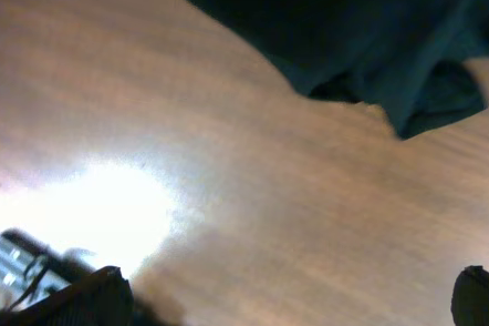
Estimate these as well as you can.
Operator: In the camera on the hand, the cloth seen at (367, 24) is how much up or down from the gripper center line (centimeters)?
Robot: Up: 4.2 centimetres
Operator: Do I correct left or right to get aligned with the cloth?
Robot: Right
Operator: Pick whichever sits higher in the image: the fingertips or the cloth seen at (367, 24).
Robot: The cloth seen at (367, 24)
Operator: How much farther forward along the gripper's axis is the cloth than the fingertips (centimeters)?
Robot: About 29.2 centimetres
